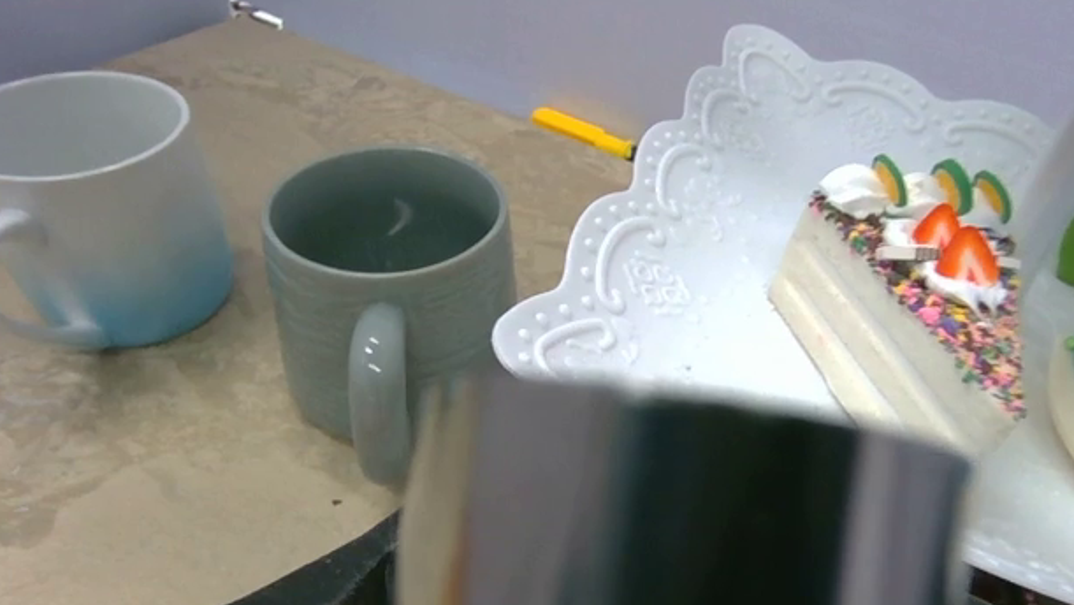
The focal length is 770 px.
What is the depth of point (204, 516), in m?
0.284
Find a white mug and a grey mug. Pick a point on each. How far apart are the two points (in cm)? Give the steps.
White mug: at (67, 148), depth: about 33.2 cm
Grey mug: at (387, 218), depth: about 33.1 cm
Gap in the image plane: about 14.6 cm
Depth gap = 33.2 - 33.1 = 0.1 cm
Total distance = sqrt(gap in the image plane^2 + depth gap^2) = sqrt(14.6^2 + 0.1^2) = 14.6 cm
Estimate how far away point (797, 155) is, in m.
0.237
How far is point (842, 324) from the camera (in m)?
0.162
